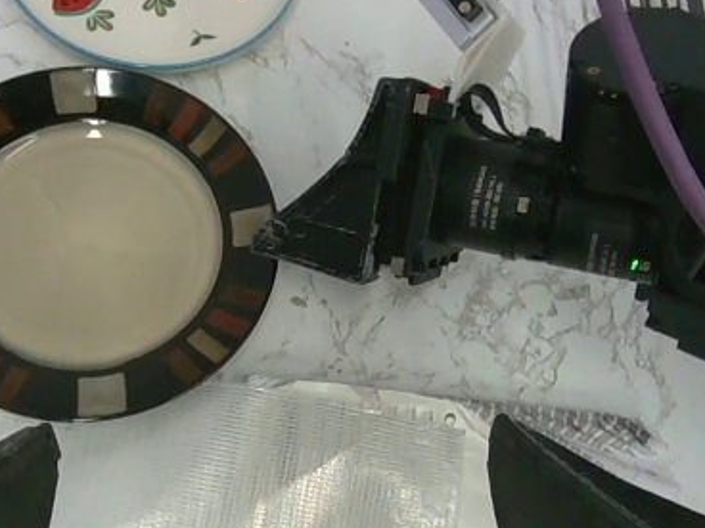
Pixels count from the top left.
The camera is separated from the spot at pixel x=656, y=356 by five hundred two millimetres.
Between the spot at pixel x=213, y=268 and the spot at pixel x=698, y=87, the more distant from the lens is the spot at pixel x=213, y=268.
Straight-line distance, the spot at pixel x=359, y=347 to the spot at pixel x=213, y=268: one hundred millimetres.
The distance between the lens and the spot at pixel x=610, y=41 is two hundred ninety-eight millimetres.
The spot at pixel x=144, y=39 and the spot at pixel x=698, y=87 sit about three hundred fifty millimetres from each other.
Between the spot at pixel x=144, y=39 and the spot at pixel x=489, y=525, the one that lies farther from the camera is the spot at pixel x=144, y=39.
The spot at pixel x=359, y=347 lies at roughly four hundred sixty millimetres from the camera.
